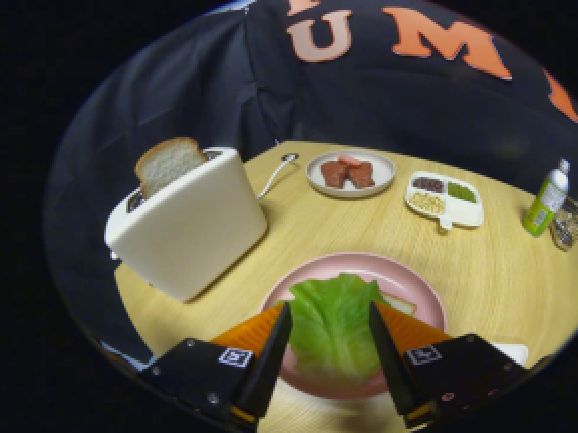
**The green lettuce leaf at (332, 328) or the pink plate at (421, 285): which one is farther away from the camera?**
pink plate

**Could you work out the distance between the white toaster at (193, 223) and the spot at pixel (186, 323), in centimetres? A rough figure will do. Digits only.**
18

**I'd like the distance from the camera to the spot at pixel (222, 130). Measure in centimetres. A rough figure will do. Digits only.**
89

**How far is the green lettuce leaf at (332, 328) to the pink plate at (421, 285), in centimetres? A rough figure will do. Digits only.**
12

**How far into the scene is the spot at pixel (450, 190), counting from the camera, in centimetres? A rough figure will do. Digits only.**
30

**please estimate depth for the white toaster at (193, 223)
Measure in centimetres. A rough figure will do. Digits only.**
22

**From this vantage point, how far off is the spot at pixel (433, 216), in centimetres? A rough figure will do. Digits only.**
27

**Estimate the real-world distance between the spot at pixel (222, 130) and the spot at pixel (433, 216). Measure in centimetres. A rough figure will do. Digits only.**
99

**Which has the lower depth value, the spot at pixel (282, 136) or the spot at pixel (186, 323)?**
spot at pixel (186, 323)

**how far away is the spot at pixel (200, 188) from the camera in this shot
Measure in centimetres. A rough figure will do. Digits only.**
21

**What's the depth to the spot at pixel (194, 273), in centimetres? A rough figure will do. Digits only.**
25

